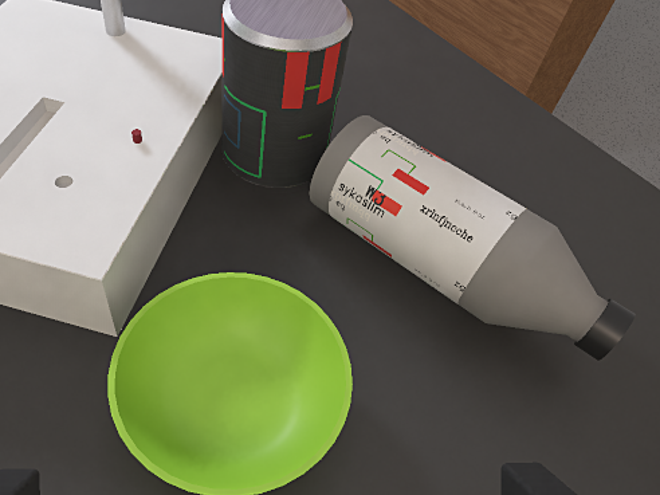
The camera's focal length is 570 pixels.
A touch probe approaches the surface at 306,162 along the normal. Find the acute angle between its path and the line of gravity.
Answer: roughly 90 degrees
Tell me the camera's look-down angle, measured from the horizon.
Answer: roughly 50 degrees
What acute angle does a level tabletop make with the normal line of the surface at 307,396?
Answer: roughly 49 degrees
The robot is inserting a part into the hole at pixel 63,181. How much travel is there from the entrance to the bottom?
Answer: roughly 0.2 inches
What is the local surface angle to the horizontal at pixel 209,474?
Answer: roughly 49 degrees
